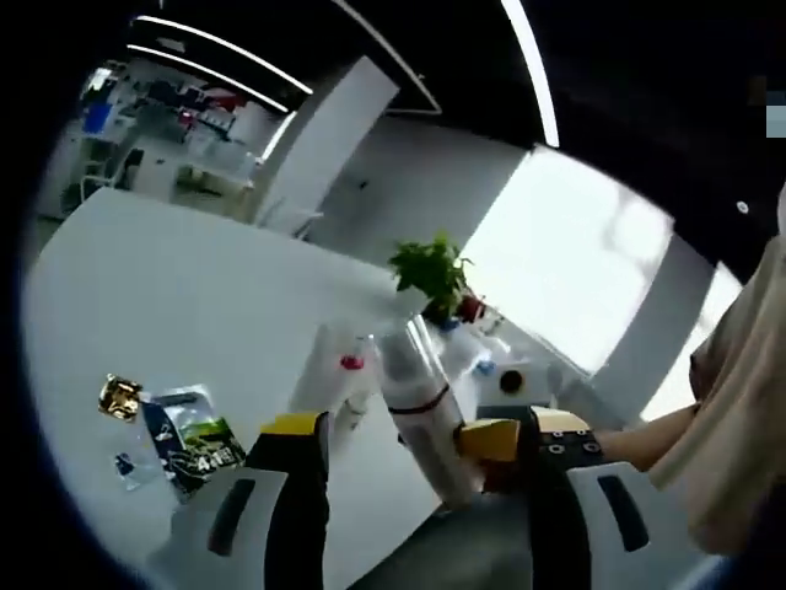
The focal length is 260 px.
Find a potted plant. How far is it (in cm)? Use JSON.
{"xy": [426, 267], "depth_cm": 107.5}
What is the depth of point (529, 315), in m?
2.256
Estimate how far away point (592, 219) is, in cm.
203.6
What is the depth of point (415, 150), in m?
2.878
